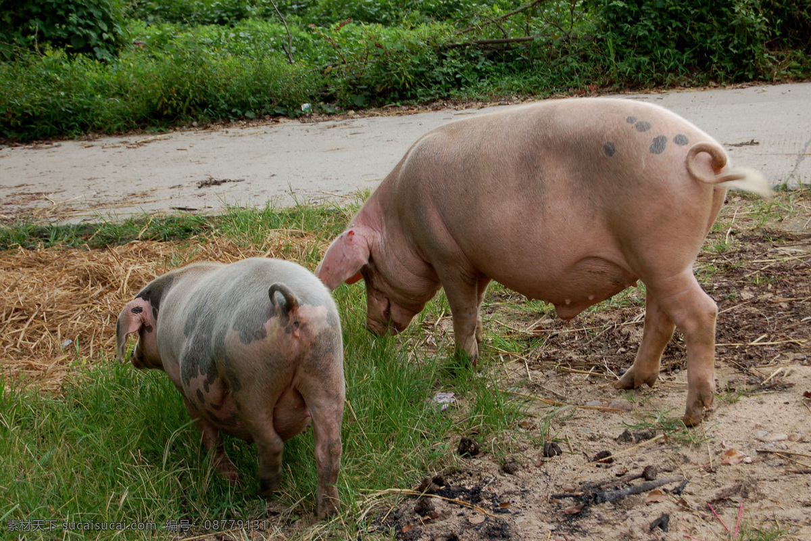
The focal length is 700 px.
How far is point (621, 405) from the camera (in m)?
3.350
